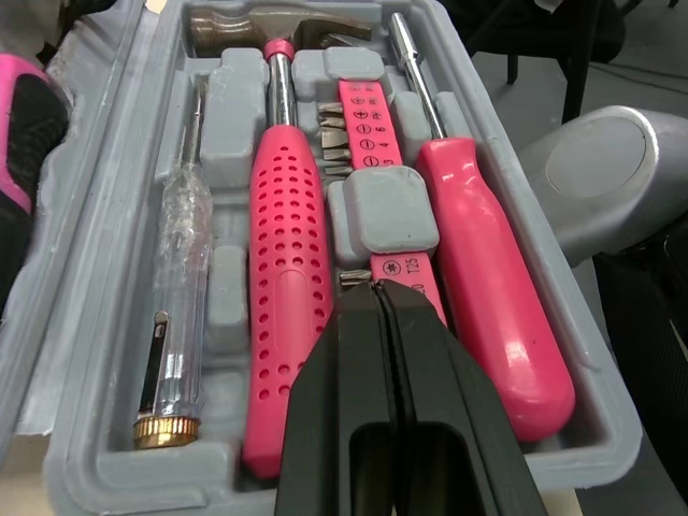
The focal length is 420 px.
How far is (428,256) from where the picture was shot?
11.4 centimetres

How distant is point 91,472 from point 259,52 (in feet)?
0.481

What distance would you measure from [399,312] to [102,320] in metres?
0.069

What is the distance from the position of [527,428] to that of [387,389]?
0.144ft

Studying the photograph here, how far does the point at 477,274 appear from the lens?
0.107 meters

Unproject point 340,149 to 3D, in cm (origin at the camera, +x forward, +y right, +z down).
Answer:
(14.1, -0.1, -3.6)

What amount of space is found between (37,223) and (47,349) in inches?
1.45

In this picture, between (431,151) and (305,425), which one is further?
(431,151)

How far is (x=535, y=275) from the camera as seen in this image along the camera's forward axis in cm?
11.8

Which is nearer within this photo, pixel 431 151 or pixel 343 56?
pixel 431 151

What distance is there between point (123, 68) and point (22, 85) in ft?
0.109

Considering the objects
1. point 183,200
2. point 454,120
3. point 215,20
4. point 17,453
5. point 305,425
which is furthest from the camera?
point 215,20

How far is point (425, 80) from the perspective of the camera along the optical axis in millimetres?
168

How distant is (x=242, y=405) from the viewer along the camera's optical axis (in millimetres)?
97

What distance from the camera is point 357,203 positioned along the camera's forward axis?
0.389 feet

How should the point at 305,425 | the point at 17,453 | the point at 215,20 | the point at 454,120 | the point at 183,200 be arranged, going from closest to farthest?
the point at 305,425 < the point at 17,453 < the point at 183,200 < the point at 454,120 < the point at 215,20

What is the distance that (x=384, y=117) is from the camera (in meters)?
0.144

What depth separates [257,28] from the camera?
17.6 centimetres

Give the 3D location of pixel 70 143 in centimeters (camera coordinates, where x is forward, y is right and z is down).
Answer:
(12.7, -8.2, -3.5)

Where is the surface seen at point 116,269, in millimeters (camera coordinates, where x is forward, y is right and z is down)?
(105, -56, 3)

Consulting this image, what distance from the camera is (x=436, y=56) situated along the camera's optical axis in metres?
0.179

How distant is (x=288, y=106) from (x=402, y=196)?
5.6cm

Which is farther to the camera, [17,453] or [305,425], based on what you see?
[17,453]
